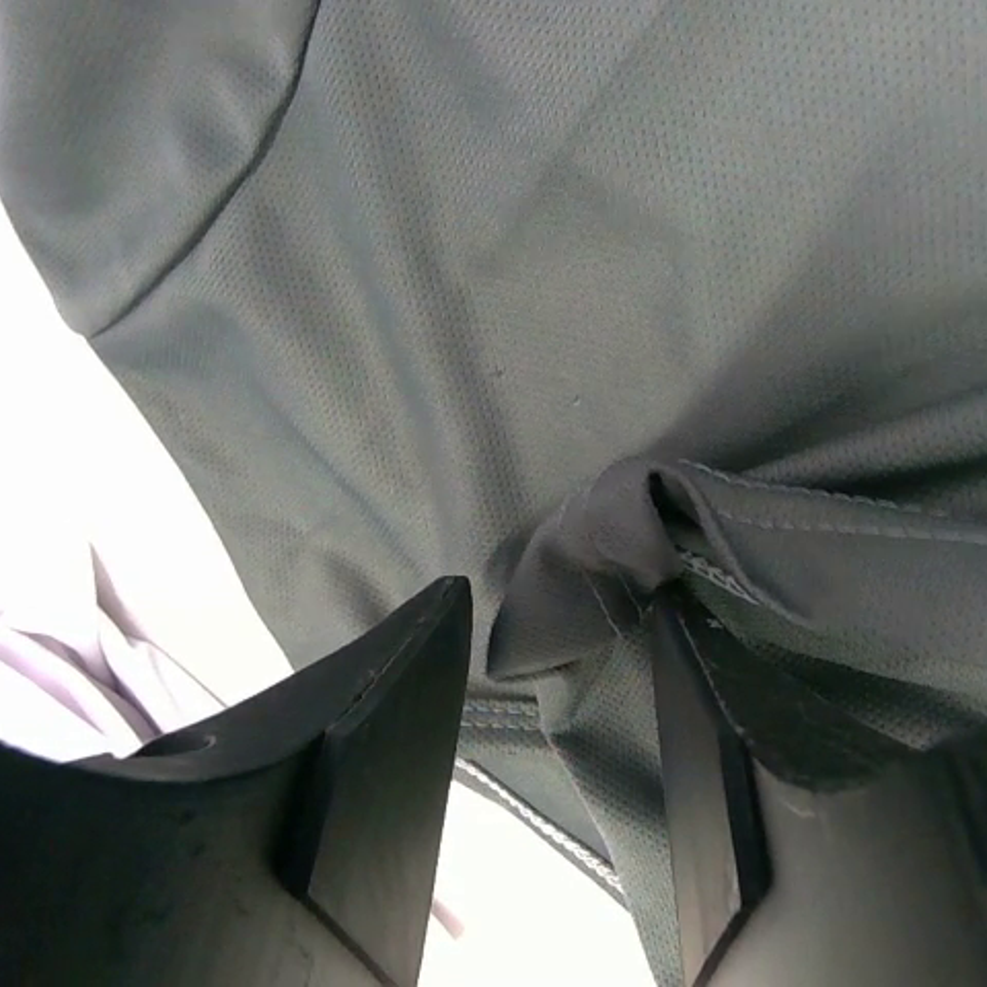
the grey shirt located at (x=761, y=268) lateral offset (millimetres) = right 31
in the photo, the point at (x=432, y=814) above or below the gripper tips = below
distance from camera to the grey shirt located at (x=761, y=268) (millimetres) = 117
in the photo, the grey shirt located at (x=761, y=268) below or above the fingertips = above
